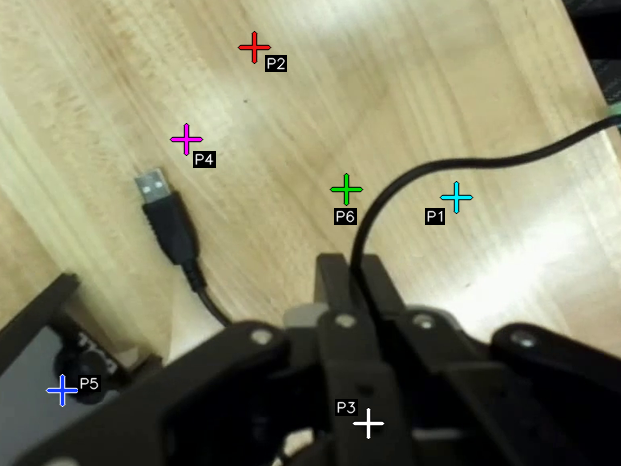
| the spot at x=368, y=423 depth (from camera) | 3.5 in |
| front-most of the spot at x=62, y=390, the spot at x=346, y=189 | the spot at x=62, y=390 |
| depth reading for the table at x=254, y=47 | 9.3 in |
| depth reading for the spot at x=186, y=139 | 9.6 in |
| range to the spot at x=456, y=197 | 10.1 in |
